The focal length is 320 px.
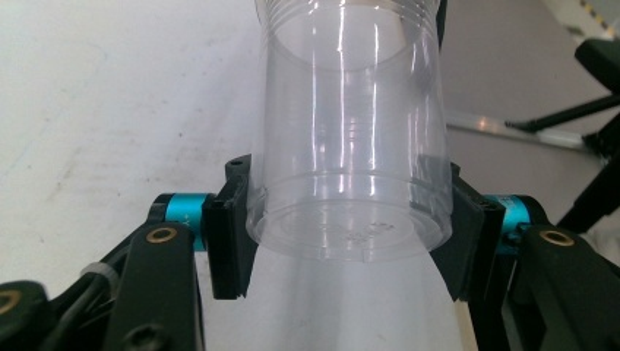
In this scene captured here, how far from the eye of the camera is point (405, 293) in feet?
0.62

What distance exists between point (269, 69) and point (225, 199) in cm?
4.1

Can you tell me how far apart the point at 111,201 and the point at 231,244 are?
171mm

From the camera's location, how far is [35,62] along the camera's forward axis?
295mm

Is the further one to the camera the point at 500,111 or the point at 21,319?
the point at 500,111

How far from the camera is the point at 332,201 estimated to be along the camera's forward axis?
0.249ft

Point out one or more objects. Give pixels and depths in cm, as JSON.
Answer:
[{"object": "cup", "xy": [351, 132], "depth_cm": 8.1}]

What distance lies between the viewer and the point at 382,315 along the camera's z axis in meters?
0.18

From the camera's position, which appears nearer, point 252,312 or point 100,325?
point 100,325

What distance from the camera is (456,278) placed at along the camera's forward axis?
8.8cm

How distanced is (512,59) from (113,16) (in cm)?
188.6

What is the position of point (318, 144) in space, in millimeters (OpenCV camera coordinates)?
(2, -8, 81)

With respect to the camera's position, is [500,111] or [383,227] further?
[500,111]

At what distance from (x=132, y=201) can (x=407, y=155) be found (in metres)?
0.20

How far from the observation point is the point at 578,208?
52.3 cm

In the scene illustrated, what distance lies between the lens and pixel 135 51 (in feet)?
1.05

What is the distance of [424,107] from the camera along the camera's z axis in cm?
8.7

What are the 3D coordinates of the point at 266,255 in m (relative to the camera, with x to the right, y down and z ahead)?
(-0.027, 0.049, 0.197)
